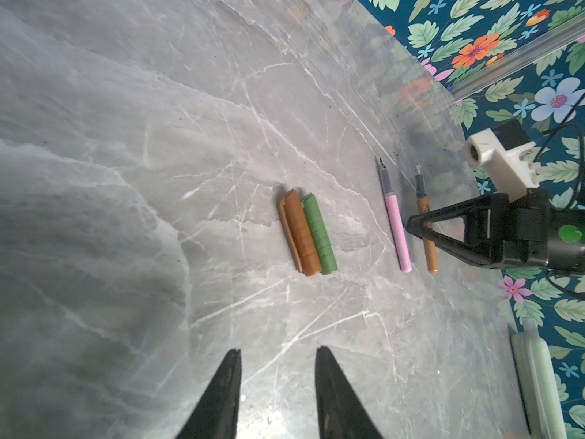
> Roughly how far is the spot at 128,421 from the pale green case at 536,379 in the actual scene, in centimetres?
67.0 cm
> Checking: how far is the pale green case at 536,379 from my camera right now, in centimetres?
47.4 cm
> In terms of distance from the camera, does the spot at 128,421 exceed the spot at 369,349?
no
> Distance between the spot at 369,349 and the spot at 346,171 please
Report lengths in centimetres.
15.3 cm
> distance camera the spot at 538,46
Report lengths in centimetres.
58.4 cm
> Quick check: how far is the spot at 23,413 from the spot at 34,27, in centimetres?
14.6 cm
> What distance is the spot at 23,413 from the camera at, in centimetres?
7.9 cm
